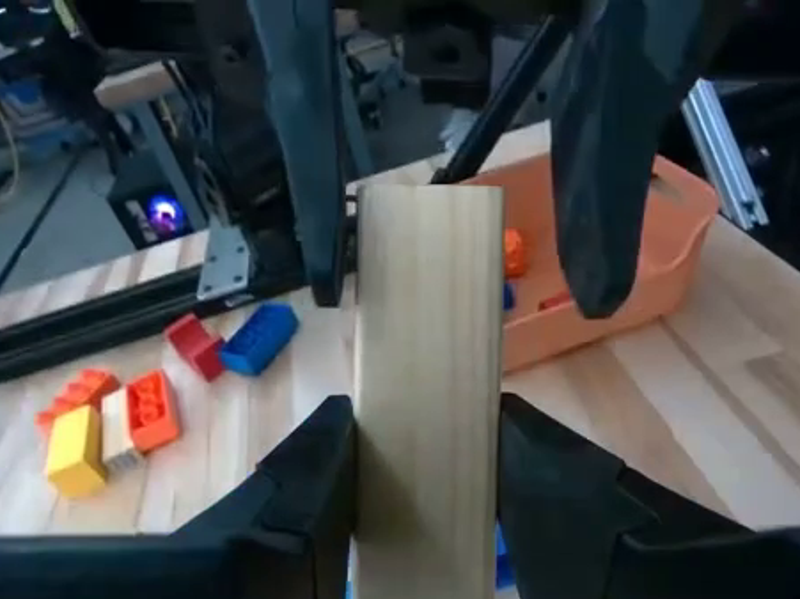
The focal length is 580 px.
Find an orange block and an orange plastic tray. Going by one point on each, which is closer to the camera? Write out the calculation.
Orange block: at (153, 415), depth ≈ 42.8 cm
Orange plastic tray: at (547, 330), depth ≈ 37.2 cm
Depths: 37.2 < 42.8
Closer to the camera: orange plastic tray
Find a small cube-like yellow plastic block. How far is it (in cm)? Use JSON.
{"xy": [121, 458], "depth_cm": 41.7}
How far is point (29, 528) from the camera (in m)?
0.40
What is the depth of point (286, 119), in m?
0.09
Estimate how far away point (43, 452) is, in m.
0.46
